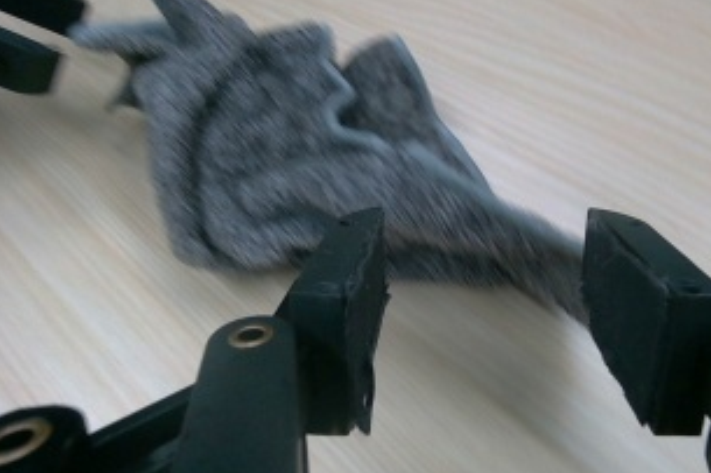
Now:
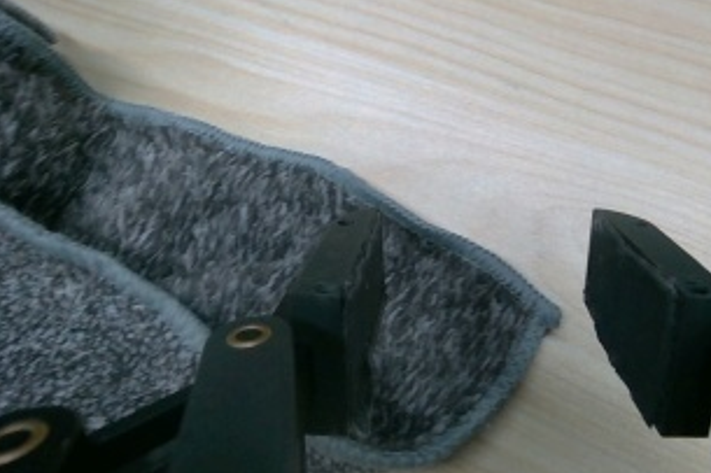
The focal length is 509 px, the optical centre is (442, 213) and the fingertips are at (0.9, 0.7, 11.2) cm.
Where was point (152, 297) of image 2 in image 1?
[424, 317]
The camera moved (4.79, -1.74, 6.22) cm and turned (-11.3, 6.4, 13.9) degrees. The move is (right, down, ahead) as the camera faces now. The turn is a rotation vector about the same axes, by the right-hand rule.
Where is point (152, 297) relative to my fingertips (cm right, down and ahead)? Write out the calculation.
Same point in image 1: (424, 317)
Lens distortion: small
Corrected for the turn = (424, 317) rotated by (11.3, -6.4, -13.9) degrees = (381, 225)
Parallax in x = 381 - 152 = 229 px
Pixels from centre = 381 - 442 = -61 px
Depth = (focal length × move right - pixels from centre × move ahead) / parallax = (509 × 4.79 - (-61) × 6.22) / 229 = (2438.11 - (-379.42)) / 229 = 2817.53 / 229 = 12.3 cm
Right of the camera = (x - centre x) × depth / focal length = (152 - 442) × 12.3 / 509 = -7.0 cm
Down from the camera = (y - centre y) × depth / focal length = (297 - 213) × 12.3 / 509 = 2.0 cm
Offset = (right, down, depth) - fingertips = (-7.0, 2.0, 12.3) - (0.9, 0.7, 11.2) = (-7.9, 1.3, 1.1) cm
Between the fingers? no
